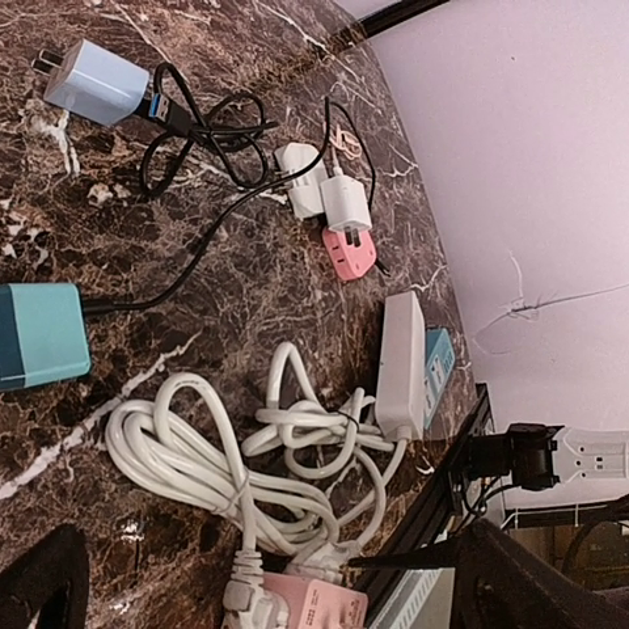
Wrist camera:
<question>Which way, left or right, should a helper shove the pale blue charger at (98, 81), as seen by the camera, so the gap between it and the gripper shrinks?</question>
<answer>right</answer>
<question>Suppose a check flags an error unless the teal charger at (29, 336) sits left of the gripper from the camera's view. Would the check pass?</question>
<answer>yes</answer>
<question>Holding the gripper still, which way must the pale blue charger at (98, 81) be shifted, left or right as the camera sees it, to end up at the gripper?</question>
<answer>right</answer>
